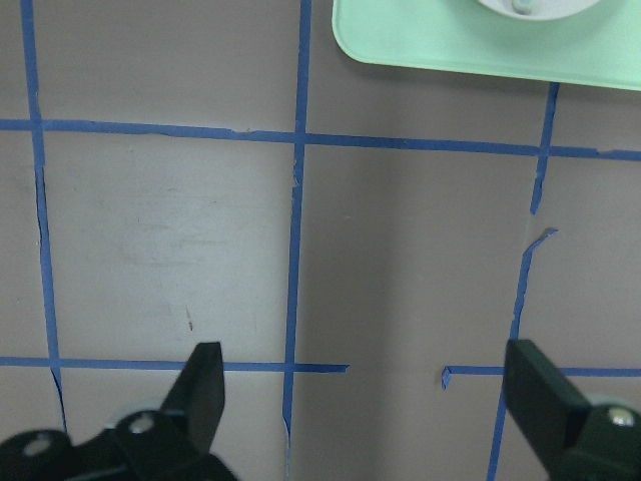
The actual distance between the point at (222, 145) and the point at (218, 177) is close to 30 mm.
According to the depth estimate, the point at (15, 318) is 463 mm from the camera.
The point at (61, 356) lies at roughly 477 mm from the camera.
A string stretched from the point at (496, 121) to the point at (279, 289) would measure 265 mm.
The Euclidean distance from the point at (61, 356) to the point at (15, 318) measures 58 mm.
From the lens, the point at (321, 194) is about 452 mm away.
